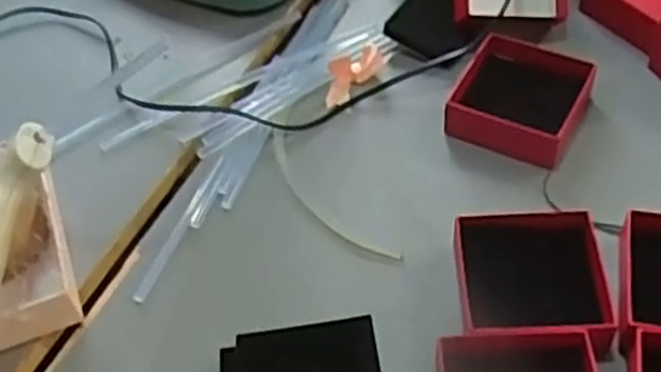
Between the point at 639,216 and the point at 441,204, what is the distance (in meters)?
0.135

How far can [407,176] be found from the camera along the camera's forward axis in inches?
23.79

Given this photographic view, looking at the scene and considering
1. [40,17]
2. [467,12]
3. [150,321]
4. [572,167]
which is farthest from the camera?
[40,17]

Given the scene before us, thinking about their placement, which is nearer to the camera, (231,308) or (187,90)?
(231,308)

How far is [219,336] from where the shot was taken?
52.5 centimetres

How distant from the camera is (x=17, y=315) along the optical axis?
1.633ft

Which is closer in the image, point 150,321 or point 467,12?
point 150,321

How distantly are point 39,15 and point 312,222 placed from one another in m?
0.369

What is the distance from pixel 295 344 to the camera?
473mm

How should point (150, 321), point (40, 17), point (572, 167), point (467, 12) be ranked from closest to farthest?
point (150, 321), point (572, 167), point (467, 12), point (40, 17)

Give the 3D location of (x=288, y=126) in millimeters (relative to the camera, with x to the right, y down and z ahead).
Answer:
(-33, -47, 638)

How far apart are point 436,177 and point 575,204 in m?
0.102

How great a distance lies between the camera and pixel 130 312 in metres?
0.540

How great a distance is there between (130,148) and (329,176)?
163mm

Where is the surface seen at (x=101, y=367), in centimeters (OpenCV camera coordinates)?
(-14.6, 11.6, 51.0)

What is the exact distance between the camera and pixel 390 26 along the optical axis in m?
0.681

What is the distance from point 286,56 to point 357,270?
0.234 metres

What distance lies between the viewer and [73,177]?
61.8 cm

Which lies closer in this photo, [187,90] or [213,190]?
[213,190]

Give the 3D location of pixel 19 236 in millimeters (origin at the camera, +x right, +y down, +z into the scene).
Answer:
(-204, 33, 525)

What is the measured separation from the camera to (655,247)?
20.00 inches

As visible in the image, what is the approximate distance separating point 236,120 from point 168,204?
91mm

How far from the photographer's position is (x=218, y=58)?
0.693m
